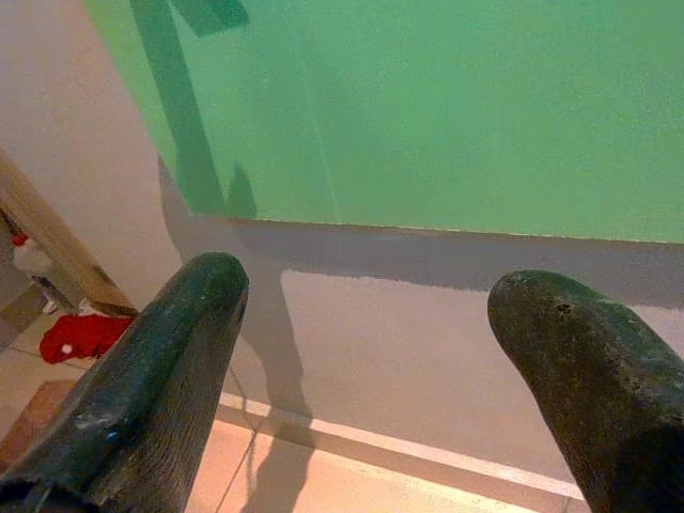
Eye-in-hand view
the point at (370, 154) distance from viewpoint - 32.2 cm
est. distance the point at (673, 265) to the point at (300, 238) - 30.9 cm
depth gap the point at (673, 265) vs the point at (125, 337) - 23.4 cm
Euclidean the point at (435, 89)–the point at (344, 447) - 71.0 cm
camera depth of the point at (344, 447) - 80.1 cm
